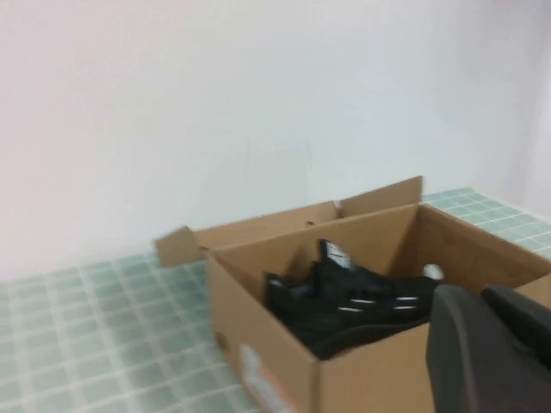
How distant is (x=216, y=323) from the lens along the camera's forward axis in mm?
577

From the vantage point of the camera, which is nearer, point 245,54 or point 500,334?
point 500,334

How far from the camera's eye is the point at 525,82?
1.027 m

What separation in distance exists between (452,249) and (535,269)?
11.7 cm

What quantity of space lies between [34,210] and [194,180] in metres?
0.230

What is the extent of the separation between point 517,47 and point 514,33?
0.032m

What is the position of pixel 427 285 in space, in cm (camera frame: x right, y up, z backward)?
(18.7, -8.6, -63.1)

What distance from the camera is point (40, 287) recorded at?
73.5 cm

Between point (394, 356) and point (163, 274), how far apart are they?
0.423 metres

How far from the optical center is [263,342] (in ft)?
1.509

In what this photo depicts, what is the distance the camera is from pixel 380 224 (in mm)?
677

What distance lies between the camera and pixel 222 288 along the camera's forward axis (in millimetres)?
533

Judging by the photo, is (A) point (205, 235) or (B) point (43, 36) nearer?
(B) point (43, 36)

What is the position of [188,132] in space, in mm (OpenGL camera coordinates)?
(-126, 124, -784)

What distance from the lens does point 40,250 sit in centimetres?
75.6

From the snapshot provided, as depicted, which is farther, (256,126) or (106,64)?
(256,126)

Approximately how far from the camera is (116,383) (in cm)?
55.8

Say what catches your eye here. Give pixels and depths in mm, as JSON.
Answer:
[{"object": "box", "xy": [258, 344], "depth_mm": 472}, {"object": "shoe", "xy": [353, 306], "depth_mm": 564}]
